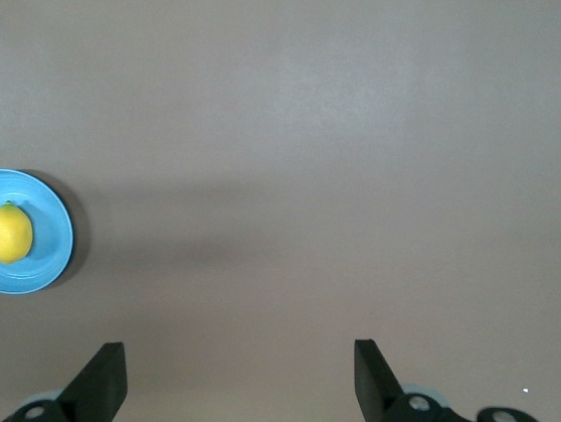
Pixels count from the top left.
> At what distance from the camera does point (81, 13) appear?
54.7 centimetres
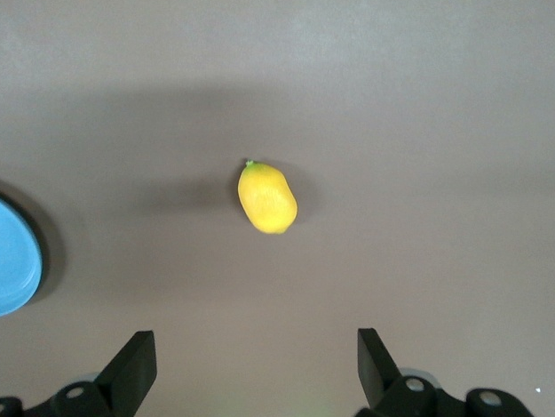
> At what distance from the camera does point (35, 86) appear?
38.4 centimetres
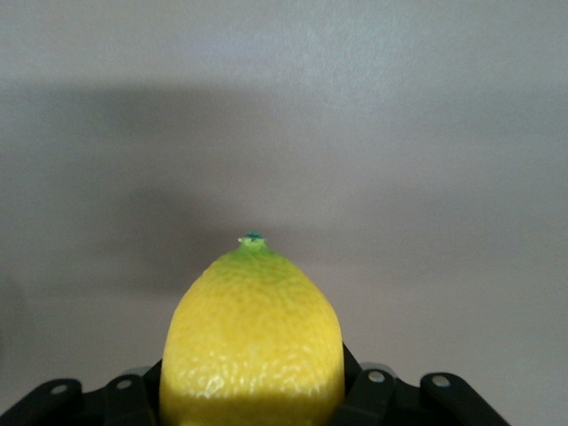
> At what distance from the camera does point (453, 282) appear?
29.1 centimetres
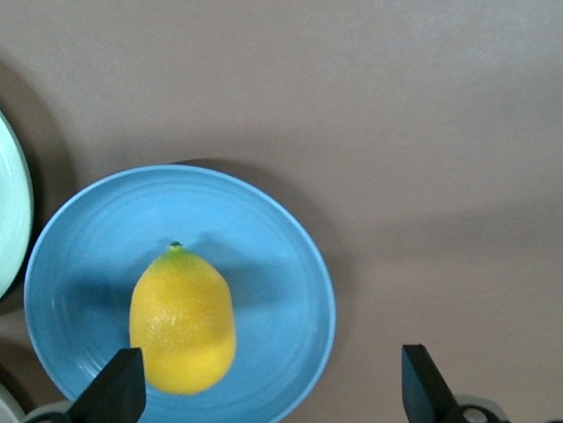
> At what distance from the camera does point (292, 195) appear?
28.6 centimetres
